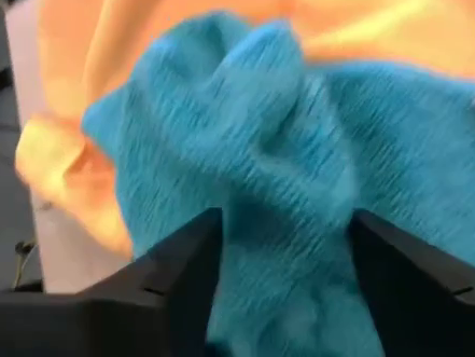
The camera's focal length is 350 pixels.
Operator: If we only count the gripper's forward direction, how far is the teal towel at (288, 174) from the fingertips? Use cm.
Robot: 0.5
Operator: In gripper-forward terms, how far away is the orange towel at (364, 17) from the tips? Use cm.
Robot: 7.8
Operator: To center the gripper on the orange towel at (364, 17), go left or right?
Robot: right
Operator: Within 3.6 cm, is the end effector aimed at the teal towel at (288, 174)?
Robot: Yes.
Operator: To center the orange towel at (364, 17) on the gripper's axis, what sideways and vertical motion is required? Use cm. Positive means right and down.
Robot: 3.9, -6.5
